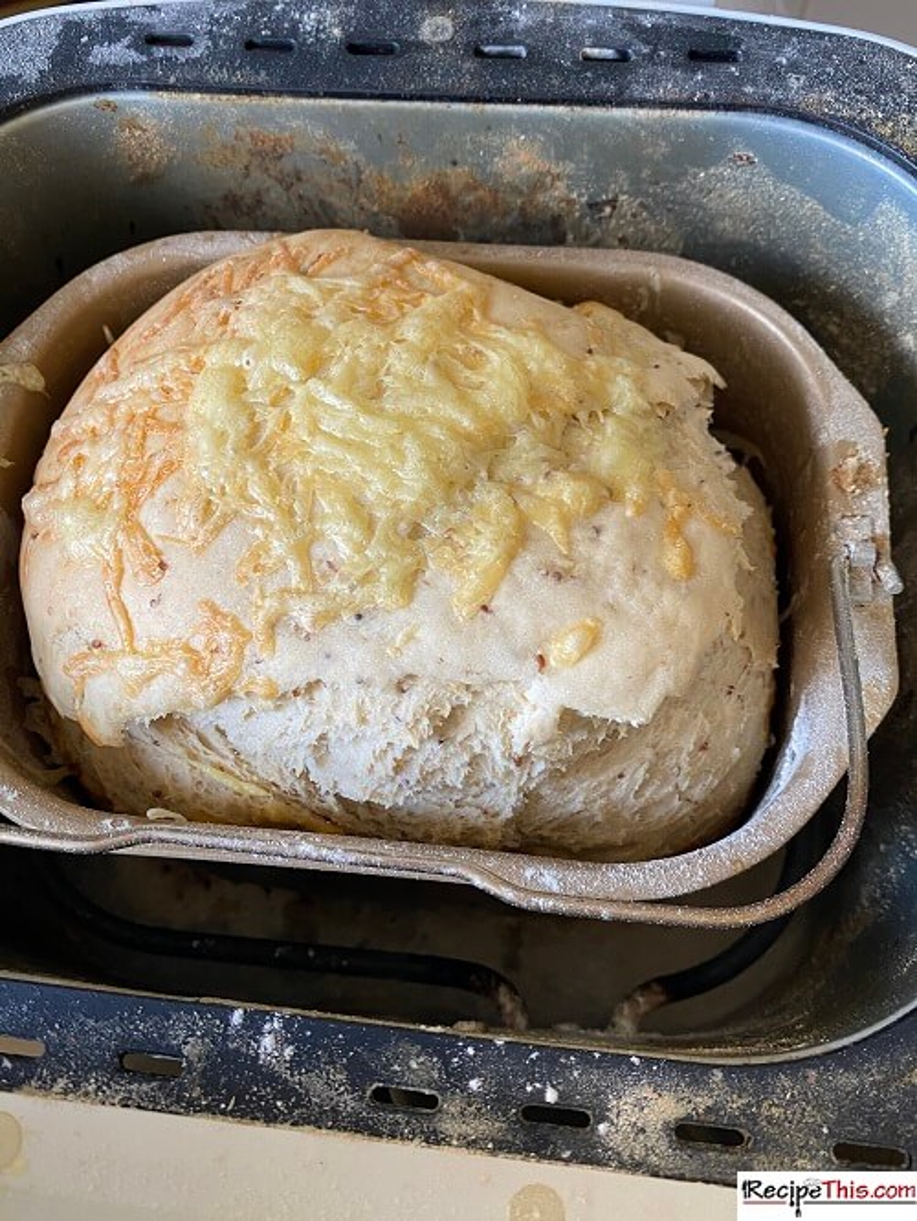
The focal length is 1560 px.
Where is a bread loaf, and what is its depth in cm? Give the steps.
Position in the image: (402, 561)
Edges: (39, 484), (771, 644)
Span in pixels = sqrt((771 - 39)^2 + (644 - 484)^2) = 749 px
Physical span ≈ 18.6 cm
Distance from the camera = focal length * physical span / span in pixels = 1560 * 18.6 / 749 = 38.7 cm
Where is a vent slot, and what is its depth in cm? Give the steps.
Position in the image: (712, 1135)
Edges: (675, 1130), (749, 1141)
Span in pixels = sqrt((749 - 675)^2 + (1141 - 1130)^2) = 75 px
Physical span ≈ 1.7 cm
Distance from the camera = focal length * physical span / span in pixels = 1560 * 1.7 / 75 = 35.4 cm
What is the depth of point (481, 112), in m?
0.439
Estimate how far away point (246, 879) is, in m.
0.466
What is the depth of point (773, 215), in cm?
44.7
